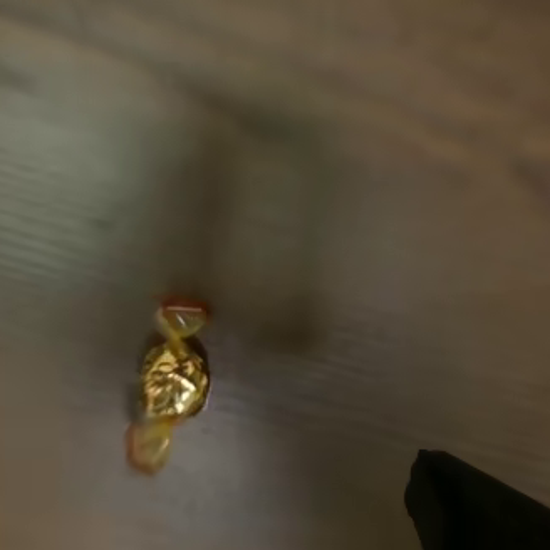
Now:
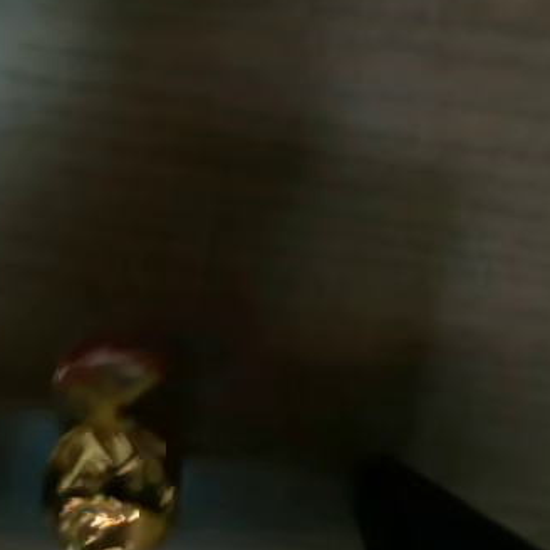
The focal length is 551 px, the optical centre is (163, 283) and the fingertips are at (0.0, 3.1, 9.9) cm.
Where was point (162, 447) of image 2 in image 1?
[201, 360]
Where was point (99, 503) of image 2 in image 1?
[172, 377]
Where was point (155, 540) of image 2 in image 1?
[194, 406]
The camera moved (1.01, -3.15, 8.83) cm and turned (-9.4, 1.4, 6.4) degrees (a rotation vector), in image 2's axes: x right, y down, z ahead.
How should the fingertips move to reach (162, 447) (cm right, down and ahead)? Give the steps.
Match in image 1: (201, 360)
Lens distortion: small
With the camera's turn undone = (201, 360) rotated by (9.4, -1.4, -6.4) degrees = (190, 265)
Disparity in y = 265 - 447 = -182 px
Pixels from centre = 265 - 283 = -18 px
Depth = (focal length * move down - pixels from centre * move ahead) / disparity = (551 * (-3.15) - (-18) * 8.83) / (-182) = (-1735.65 - (-158.94)) / (-182) = -1576.71 / (-182) = 8.7 cm
Right of the camera = (x - centre x) * depth / focal length = (162 - 163) * 8.7 / 551 = 0.0 cm
Down from the camera = (y - centre y) * depth / focal length = (447 - 283) * 8.7 / 551 = 2.6 cm
From the fingertips = (right, down, depth) - fingertips = (0.0, 2.6, 8.7) - (0.0, 3.1, 9.9) = (0.0, -0.5, -1.2) cm
Would closing now pinch that exact spot? maybe
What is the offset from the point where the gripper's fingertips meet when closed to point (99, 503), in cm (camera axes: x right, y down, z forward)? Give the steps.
Match in image 1: (172, 377)
Lens distortion: small
With the camera's turn undone = (172, 377) rotated by (9.4, -1.4, -6.4) degrees = (164, 285)
Disparity in y = 285 - 503 = -218 px
Pixels from centre = 285 - 283 = 2 px
Depth = (focal length * move down - pixels from centre * move ahead) / disparity = (551 * (-3.15) - 2 * 8.83) / (-218) = (-1735.65 - 17.66) / (-218) = -1753.31 / (-218) = 8.0 cm
Right of the camera = (x - centre x) * depth / focal length = (99 - 163) * 8.0 / 551 = -0.9 cm
Down from the camera = (y - centre y) * depth / focal length = (503 - 283) * 8.0 / 551 = 3.2 cm
From the fingertips = (right, down, depth) - fingertips = (-0.9, 3.2, 8.0) - (0.0, 3.1, 9.9) = (-0.9, 0.1, -1.9) cm
Would closing now pinch that exact spot? yes
